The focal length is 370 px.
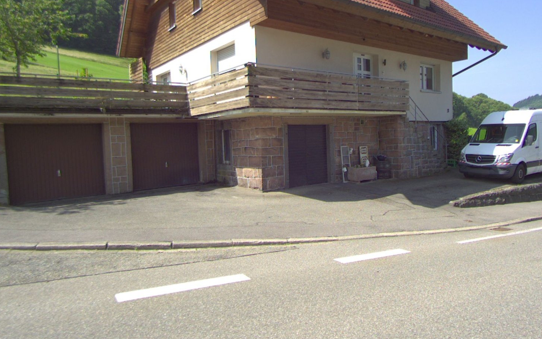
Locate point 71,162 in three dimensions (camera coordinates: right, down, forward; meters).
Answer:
(-5.95, -0.21, 10.93)

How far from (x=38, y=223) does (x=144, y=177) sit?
5568 mm

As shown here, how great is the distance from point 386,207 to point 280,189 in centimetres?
329

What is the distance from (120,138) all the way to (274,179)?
4.97 m

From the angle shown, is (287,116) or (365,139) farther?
(365,139)

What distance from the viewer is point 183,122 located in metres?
13.0

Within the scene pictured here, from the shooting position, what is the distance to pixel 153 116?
12.0 meters

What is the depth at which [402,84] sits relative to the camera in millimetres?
13362

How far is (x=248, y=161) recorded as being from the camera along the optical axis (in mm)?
11537

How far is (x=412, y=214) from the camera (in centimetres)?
892

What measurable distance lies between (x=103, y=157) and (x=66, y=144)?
108 centimetres

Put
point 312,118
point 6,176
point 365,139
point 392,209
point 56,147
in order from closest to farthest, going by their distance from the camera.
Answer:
1. point 392,209
2. point 6,176
3. point 56,147
4. point 312,118
5. point 365,139

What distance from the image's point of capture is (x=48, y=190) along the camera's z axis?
10.6m

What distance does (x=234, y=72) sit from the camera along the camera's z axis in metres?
9.49

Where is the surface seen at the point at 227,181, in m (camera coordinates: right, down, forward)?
(-1.50, 0.41, 12.65)

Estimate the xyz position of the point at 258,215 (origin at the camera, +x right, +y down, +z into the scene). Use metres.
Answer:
(-0.26, 0.94, 7.81)

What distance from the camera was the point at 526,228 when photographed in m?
8.10

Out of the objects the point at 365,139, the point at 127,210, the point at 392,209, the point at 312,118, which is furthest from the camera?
the point at 365,139

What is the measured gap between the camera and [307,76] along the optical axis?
10.4m

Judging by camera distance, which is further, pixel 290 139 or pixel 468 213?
pixel 290 139

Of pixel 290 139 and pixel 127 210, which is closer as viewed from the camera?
pixel 127 210

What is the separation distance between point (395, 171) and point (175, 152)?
27.1 ft

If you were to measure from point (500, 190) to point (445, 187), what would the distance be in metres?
1.73
